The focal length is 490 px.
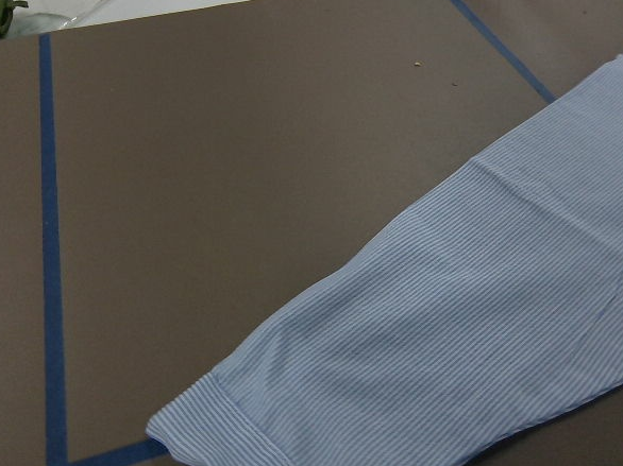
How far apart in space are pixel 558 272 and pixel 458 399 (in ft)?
0.373

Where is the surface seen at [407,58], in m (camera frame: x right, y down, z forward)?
(0.087, -0.158, 0.449)

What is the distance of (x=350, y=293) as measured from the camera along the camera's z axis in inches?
11.61

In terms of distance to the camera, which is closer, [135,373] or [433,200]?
[135,373]

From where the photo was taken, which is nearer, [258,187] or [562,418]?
[562,418]

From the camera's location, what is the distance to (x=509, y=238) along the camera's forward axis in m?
0.328

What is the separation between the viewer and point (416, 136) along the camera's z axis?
0.388 meters

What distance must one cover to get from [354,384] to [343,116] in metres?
0.223

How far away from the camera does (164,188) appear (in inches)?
13.72

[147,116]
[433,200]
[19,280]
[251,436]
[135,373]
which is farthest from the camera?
[147,116]

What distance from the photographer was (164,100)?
0.406m

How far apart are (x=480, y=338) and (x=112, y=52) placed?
387 mm

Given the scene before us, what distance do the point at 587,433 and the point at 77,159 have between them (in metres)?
0.369

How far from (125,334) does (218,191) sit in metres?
0.117

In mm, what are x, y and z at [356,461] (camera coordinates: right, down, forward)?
(22, 111, 238)

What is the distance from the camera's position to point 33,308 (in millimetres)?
290

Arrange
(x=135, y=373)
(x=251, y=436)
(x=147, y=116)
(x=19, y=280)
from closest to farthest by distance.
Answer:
(x=251, y=436), (x=135, y=373), (x=19, y=280), (x=147, y=116)

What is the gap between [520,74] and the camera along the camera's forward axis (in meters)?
0.439

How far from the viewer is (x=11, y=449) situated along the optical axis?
0.243 metres

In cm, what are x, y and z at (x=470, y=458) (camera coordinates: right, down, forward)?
(8.0, 11.3, 24.5)

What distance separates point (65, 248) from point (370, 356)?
20.3 cm

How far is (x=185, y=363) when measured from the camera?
0.895 feet
